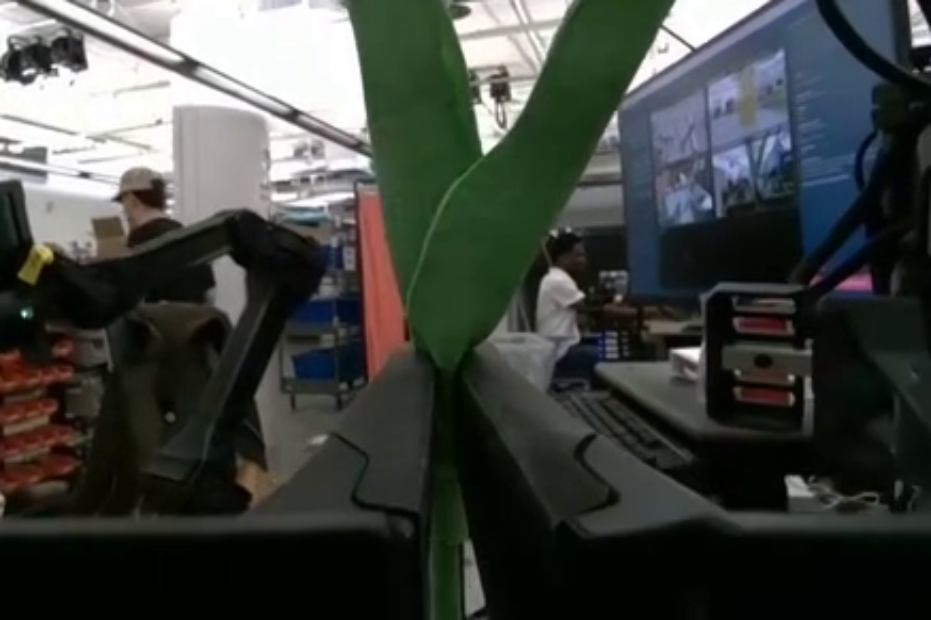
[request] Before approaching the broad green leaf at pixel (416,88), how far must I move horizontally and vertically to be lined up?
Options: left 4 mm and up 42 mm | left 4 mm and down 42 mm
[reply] left 4 mm and up 42 mm
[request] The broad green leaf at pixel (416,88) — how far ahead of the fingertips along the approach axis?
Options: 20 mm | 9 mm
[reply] 20 mm
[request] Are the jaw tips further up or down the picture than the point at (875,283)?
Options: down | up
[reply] down
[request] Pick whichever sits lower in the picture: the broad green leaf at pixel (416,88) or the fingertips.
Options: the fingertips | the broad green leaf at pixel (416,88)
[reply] the fingertips
